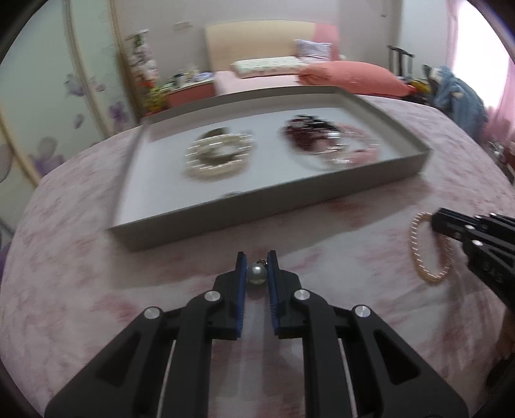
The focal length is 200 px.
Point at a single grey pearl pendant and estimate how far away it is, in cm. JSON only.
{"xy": [256, 274], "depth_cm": 11.2}
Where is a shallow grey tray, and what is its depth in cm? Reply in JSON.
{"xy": [225, 222], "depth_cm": 13.8}
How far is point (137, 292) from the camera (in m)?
0.116
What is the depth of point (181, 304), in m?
0.112
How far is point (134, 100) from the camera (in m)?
1.562
